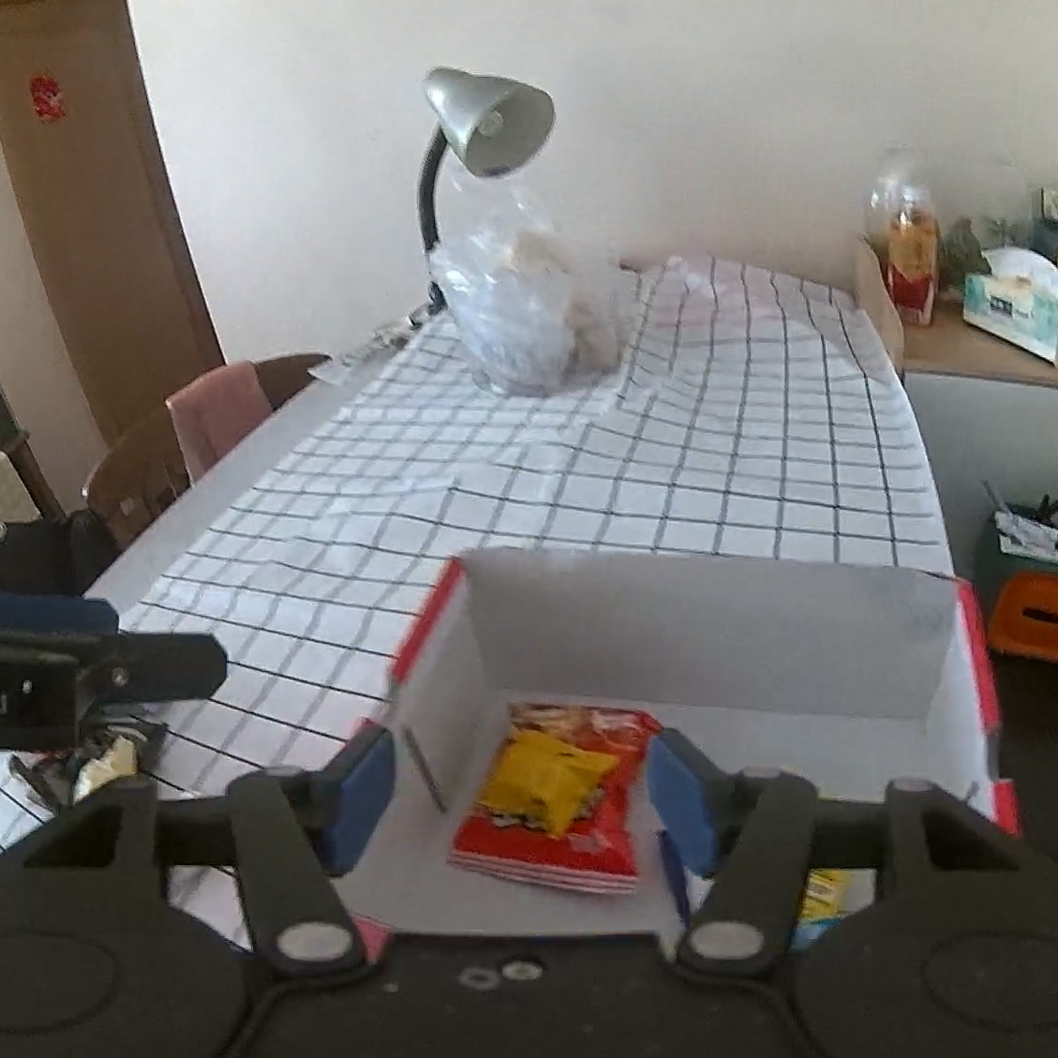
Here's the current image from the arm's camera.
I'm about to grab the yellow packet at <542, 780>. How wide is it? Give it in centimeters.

5.0

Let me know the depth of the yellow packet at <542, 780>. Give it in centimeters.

33.6

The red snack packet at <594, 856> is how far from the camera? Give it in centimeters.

32.5

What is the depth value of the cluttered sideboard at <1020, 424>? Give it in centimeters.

67.9

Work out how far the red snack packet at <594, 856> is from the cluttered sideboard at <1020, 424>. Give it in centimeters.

74.4

